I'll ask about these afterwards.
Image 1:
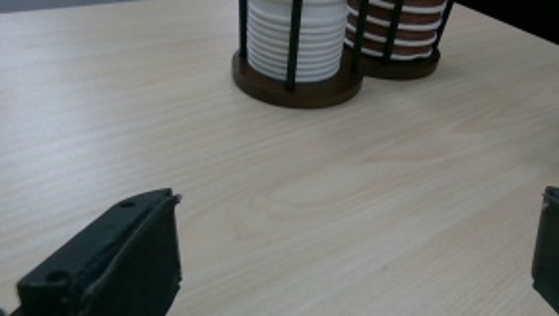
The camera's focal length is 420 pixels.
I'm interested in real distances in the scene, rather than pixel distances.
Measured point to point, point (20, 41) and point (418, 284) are 0.36 m apart.
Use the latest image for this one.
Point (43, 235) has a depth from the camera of 0.21 m.
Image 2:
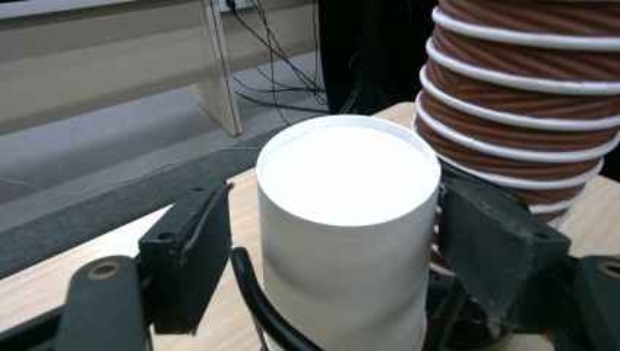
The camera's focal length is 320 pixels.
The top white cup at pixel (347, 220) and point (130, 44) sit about 1.39 m from each other.
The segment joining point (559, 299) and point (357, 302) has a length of 0.04 m.
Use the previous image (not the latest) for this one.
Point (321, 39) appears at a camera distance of 0.31 m.
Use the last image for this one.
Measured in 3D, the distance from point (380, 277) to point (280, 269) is 0.03 m.
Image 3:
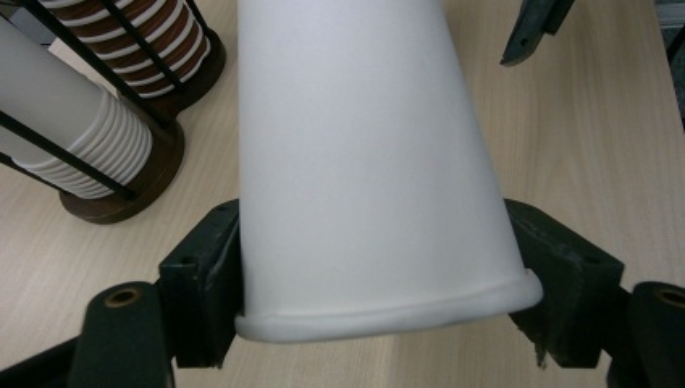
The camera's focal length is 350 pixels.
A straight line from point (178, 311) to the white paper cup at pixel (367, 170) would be 0.04 m long.
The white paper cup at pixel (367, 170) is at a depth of 0.06 m.
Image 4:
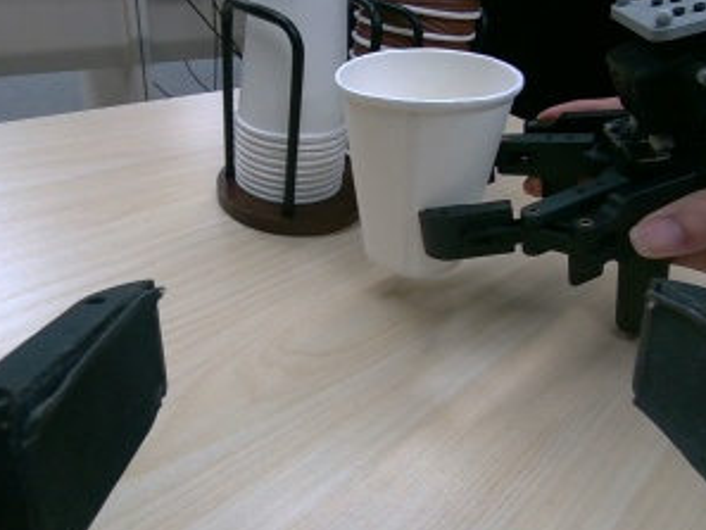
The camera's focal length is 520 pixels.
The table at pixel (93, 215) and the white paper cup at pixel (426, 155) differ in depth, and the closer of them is the white paper cup.
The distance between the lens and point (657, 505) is 0.21 m.
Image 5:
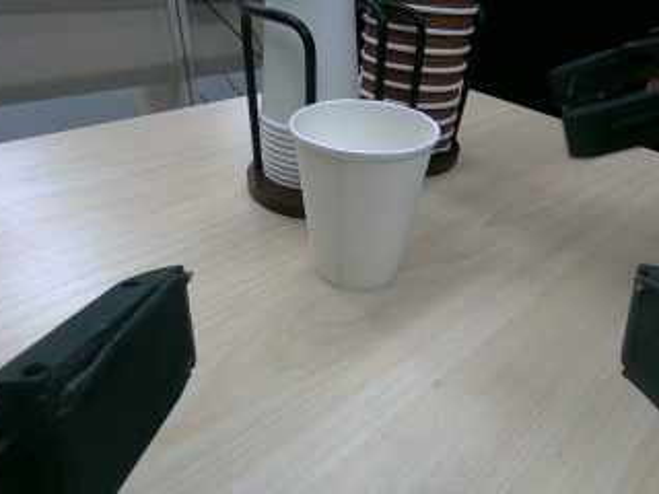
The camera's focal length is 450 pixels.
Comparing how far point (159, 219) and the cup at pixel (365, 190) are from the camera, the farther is point (159, 219).
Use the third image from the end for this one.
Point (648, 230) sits 0.18 m from the camera.
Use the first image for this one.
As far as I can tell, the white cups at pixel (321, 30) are 0.30 m from the camera.
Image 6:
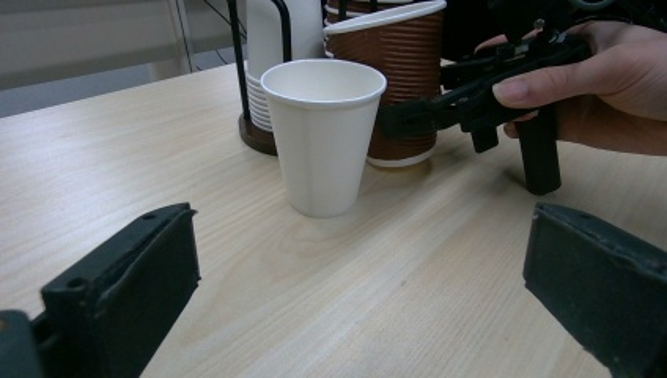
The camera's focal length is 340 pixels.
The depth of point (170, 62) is 1.50 m.
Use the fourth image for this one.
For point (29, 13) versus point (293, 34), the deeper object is point (29, 13).
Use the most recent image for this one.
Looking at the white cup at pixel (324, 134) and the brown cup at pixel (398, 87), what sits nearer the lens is the white cup.
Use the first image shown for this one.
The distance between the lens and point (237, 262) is 0.20 m.
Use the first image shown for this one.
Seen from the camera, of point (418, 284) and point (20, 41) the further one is point (20, 41).
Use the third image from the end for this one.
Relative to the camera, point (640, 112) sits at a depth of 0.21 m.
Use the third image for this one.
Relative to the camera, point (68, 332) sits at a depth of 0.23 m.
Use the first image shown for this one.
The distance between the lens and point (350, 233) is 0.22 m.
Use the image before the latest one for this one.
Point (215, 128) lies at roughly 0.45 m from the camera.
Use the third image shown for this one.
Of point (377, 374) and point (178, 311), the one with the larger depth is point (377, 374).
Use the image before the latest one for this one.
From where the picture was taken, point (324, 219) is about 0.23 m away.
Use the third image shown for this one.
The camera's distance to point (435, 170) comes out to 0.07 m.
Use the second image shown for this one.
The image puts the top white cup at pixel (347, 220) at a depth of 0.07 m.
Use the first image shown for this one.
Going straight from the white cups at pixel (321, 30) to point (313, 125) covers 0.07 m.
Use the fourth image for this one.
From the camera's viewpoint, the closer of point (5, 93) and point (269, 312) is point (269, 312).
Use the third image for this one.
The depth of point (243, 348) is 0.20 m.
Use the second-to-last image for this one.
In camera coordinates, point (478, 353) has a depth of 0.22 m.
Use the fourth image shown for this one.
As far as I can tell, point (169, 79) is 1.65 m from the camera.
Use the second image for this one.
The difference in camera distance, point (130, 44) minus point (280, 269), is 1.09 m.
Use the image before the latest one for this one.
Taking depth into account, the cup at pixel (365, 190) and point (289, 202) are 0.11 m apart.
